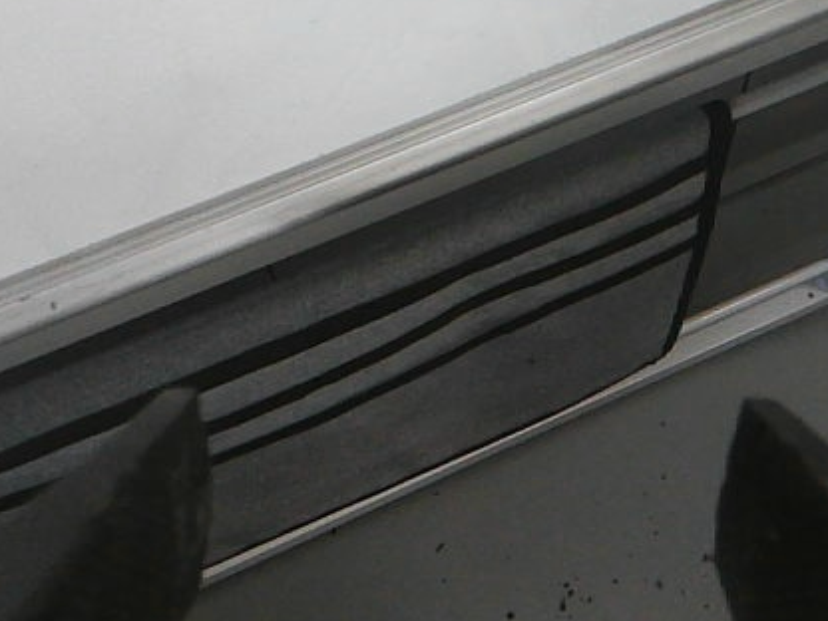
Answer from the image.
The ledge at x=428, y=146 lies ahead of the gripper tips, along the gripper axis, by 21.4 cm.
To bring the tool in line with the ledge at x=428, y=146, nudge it left.
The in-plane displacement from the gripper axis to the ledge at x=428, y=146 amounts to 1.0 cm to the left and 3.1 cm down.
